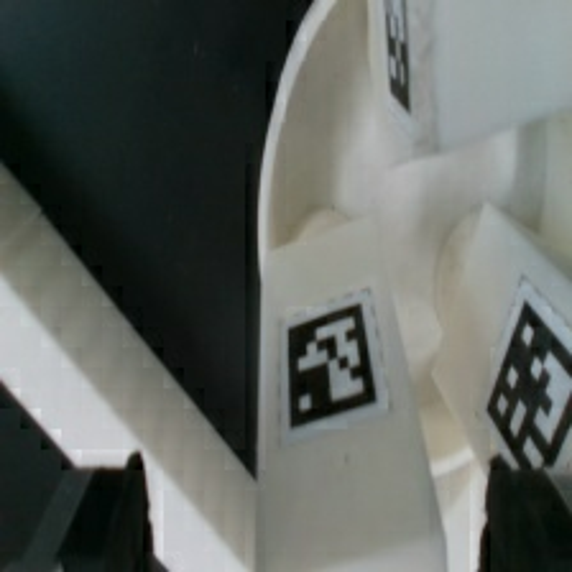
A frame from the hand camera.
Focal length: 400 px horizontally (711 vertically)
[request] Along the viewing direction, how far away is pixel (118, 261)?
[1] 0.02 m [2] 0.08 m [3] 0.16 m [4] 0.04 m
[reply] [3]
[request] i need the depth for pixel (88, 371)
[1] 0.14 m [2] 0.07 m [3] 0.03 m
[reply] [1]
[request] How much distance separates the camera from pixel (113, 111)?
[1] 0.09 m [2] 0.15 m
[reply] [2]
[request] what depth is pixel (264, 289) at
[1] 0.12 m [2] 0.01 m [3] 0.06 m [4] 0.03 m
[reply] [1]
